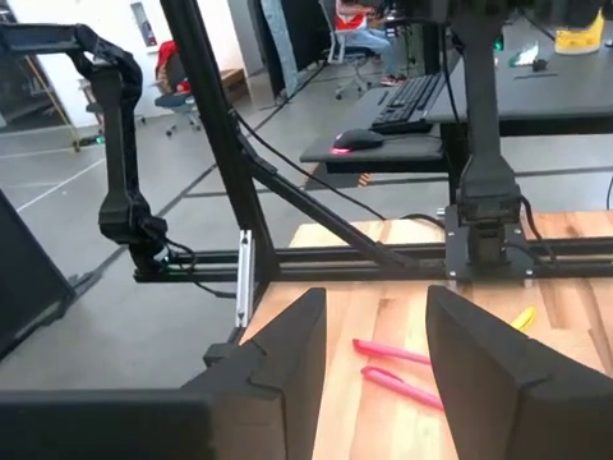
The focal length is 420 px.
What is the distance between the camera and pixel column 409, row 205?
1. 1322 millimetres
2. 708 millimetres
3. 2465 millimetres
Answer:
3
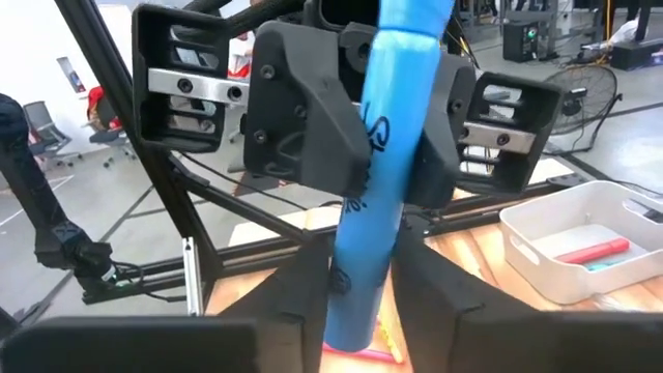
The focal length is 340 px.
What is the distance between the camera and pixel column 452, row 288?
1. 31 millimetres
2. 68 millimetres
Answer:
2
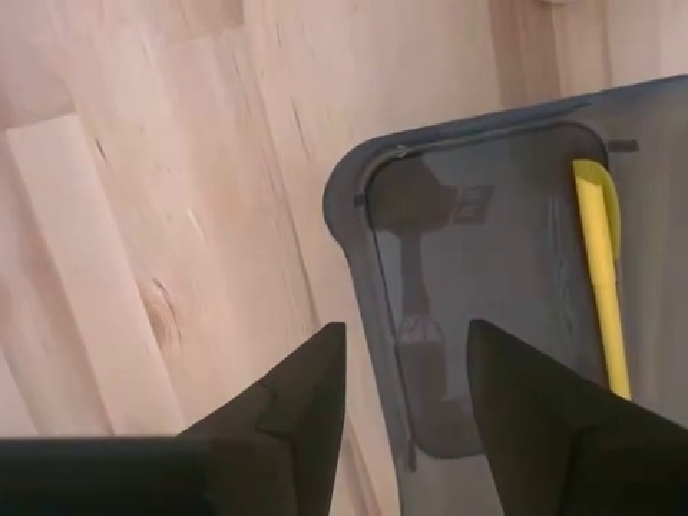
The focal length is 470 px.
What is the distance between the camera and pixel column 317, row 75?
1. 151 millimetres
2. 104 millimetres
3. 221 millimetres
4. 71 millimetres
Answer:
3
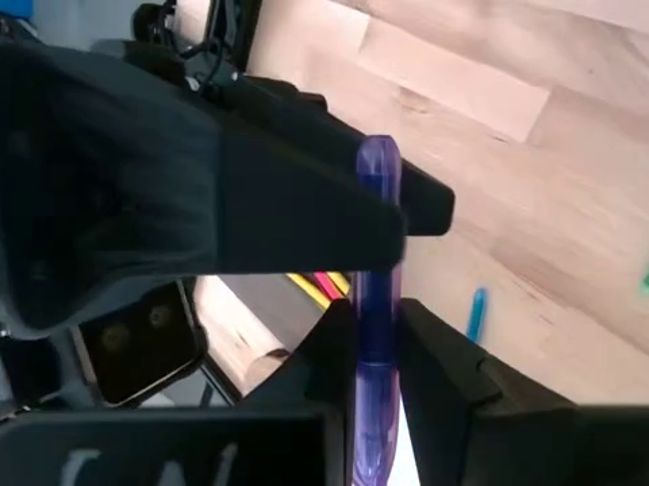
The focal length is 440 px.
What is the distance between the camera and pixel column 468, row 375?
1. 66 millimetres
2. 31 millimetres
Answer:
1
